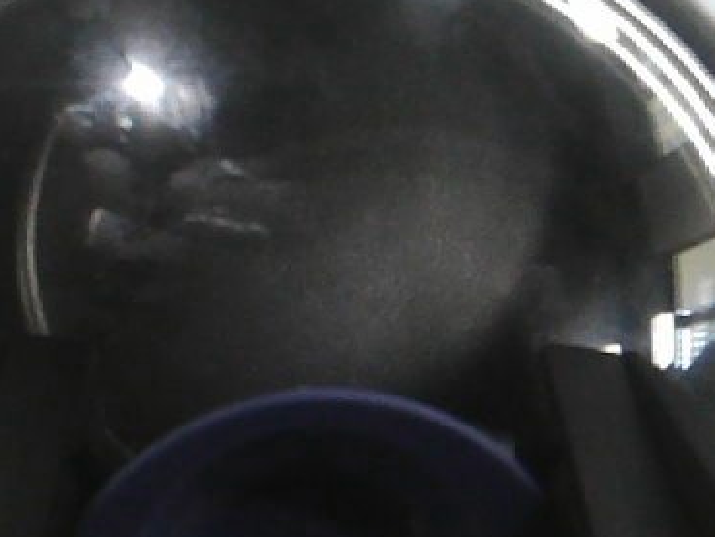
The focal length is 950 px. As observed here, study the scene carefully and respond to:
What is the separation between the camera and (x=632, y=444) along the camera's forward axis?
0.323 feet

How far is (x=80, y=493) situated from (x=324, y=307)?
0.388ft

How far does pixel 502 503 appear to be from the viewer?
0.343 ft

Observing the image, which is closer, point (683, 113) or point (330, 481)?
point (330, 481)

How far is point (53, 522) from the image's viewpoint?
8.4 centimetres

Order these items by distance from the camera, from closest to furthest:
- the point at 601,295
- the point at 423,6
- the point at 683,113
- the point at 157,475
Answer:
the point at 157,475 < the point at 683,113 < the point at 423,6 < the point at 601,295

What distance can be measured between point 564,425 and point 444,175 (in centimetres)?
11.2

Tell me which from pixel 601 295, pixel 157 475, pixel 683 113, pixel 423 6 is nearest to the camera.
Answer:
pixel 157 475

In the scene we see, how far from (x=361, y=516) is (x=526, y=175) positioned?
0.358 feet

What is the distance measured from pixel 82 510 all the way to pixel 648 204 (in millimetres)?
137

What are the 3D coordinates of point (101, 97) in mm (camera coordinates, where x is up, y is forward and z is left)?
(35, 189, 52)

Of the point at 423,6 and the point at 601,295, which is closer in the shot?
the point at 423,6

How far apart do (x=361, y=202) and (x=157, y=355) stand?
0.056m

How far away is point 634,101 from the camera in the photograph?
0.185m

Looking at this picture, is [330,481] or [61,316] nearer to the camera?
[330,481]

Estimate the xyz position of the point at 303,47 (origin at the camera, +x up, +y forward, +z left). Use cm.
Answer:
(4.5, 19.0, 1.1)

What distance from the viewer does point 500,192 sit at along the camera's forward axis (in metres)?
0.208

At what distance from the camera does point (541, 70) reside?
0.626ft

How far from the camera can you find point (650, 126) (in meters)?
0.183

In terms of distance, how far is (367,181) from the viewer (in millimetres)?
204

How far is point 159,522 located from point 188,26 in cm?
10.8

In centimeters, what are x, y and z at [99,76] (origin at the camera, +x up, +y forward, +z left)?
(3.8, 18.6, 5.2)

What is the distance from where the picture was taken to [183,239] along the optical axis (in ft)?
0.663
